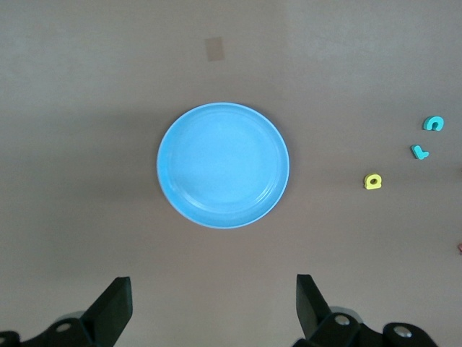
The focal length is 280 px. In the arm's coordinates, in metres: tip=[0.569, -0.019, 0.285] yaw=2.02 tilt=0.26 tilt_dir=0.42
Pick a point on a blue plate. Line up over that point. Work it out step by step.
Blue plate: pixel (224, 165)
Going straight down, the gripper lands at: (227, 154)
Offset right in the picture ≈ -0.005 m
Offset up in the picture ≈ -0.017 m
Picture right, in the arm's axes = (cos(yaw), sin(yaw)) = (cos(2.02), sin(2.02)) = (-0.434, 0.901)
Picture up, in the arm's axes = (-sin(yaw), cos(yaw)) = (-0.901, -0.434)
Move = offset right × picture right + offset up × picture up = -0.005 × (-0.434, 0.901) + (-0.017) × (-0.901, -0.434) = (0.017, 0.003) m
New position = tip + move = (0.569, -0.019) + (0.017, 0.003) = (0.586, -0.016) m
Distance to move = √(0.017² + 0.003²) = 0.017 m
Already lined up (within 0.02 m)? 0.017 < 0.02, so yes
